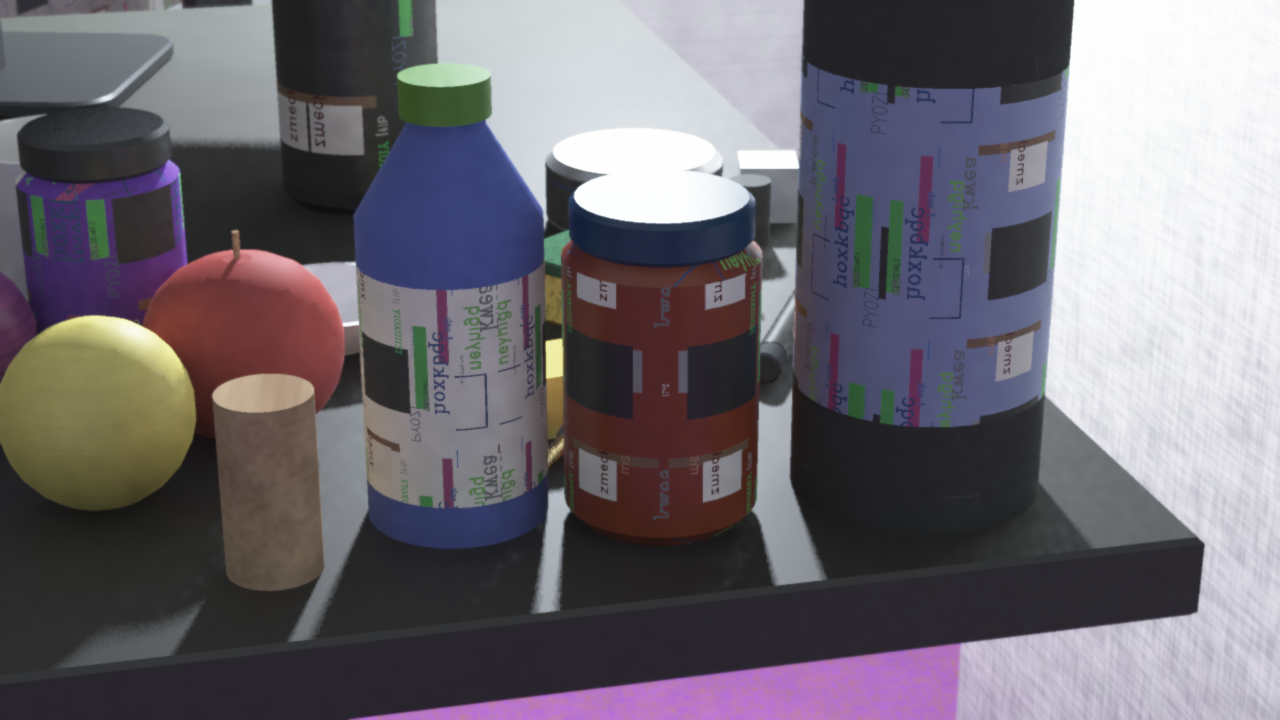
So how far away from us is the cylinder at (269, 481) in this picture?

I'd say 26.9 in.

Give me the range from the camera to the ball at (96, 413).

Its depth is about 28.1 in.

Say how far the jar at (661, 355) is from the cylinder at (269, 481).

The distance is about 5.1 in.

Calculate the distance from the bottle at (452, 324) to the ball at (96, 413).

Close to 4.9 in.

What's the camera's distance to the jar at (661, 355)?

Its depth is about 27.4 in.

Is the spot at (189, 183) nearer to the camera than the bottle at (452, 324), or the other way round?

The bottle at (452, 324) is closest.

